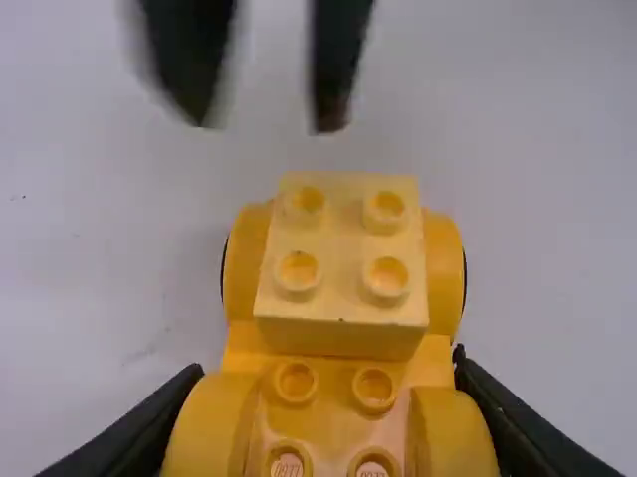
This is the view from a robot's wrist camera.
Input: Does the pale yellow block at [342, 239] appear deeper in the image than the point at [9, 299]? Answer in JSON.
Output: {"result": false}
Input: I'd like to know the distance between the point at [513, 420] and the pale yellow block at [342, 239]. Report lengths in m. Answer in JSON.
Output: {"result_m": 0.043}
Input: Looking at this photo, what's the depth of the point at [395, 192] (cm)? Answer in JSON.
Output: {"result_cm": 8.4}
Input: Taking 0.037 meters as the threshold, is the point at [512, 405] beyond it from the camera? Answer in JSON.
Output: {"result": true}
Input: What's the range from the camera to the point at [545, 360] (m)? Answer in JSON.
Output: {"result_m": 0.107}
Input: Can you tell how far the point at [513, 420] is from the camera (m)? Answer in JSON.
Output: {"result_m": 0.063}
